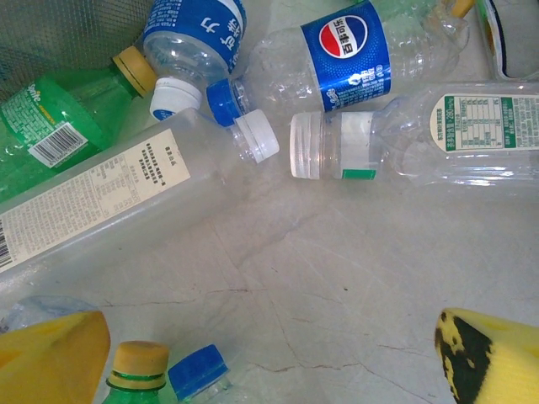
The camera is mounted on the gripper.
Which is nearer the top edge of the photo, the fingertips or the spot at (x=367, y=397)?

the fingertips

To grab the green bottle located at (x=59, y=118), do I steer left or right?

left

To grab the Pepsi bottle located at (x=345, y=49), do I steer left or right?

right

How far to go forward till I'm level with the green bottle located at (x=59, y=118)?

138 mm

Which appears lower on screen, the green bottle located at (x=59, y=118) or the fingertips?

the fingertips

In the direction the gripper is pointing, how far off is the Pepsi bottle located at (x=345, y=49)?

138 mm

